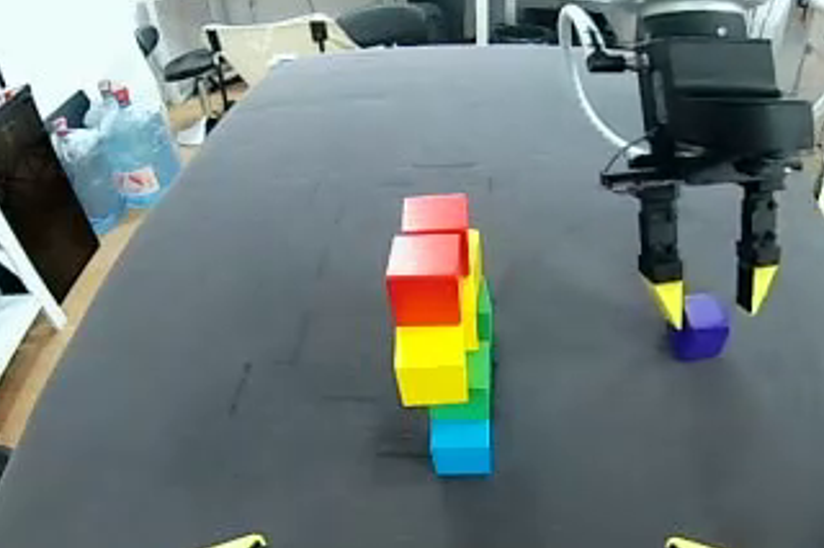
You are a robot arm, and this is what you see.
What's the depth to the purple cube near (704, 335) in inches? Just the number. Answer: 12.6
What's the spatial distance between the yellow cube near (428, 356) and the red cube near (428, 261) in inches? Just the number. Answer: 1.6
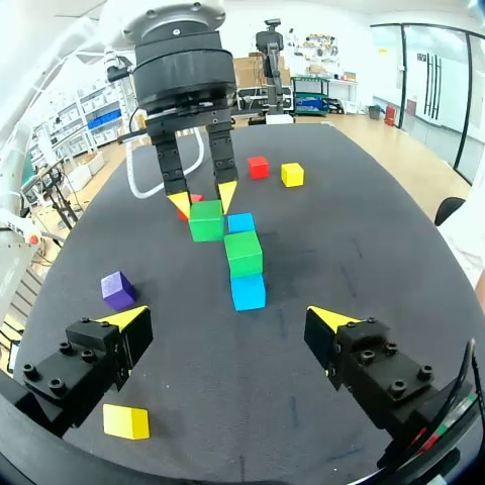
What's the depth to the green cube near (244, 250) in inches? Just the number. Answer: 7.3
What's the spatial distance between the blue cube near (248, 288) and the green cube near (244, 250) in inches? Just the number. Answer: 1.4
